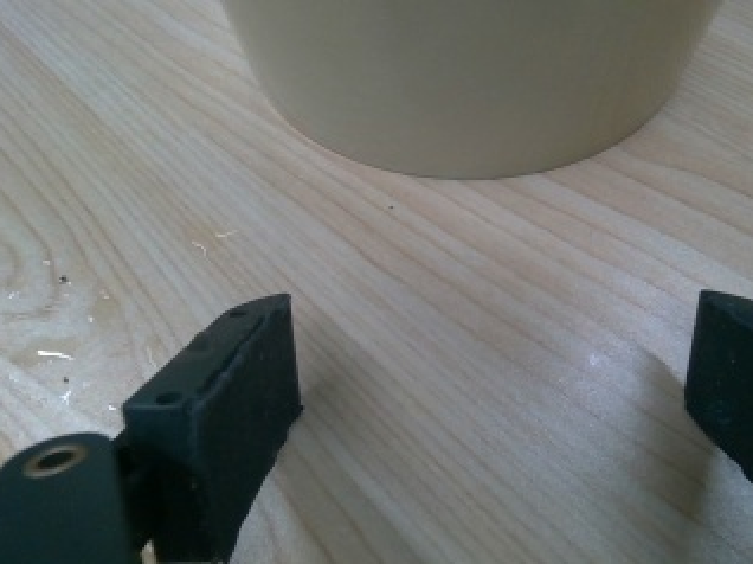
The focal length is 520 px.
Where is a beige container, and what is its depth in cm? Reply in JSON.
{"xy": [441, 88], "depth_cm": 10.6}
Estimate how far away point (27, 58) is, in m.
0.15
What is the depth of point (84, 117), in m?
0.14
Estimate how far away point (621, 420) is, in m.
0.10
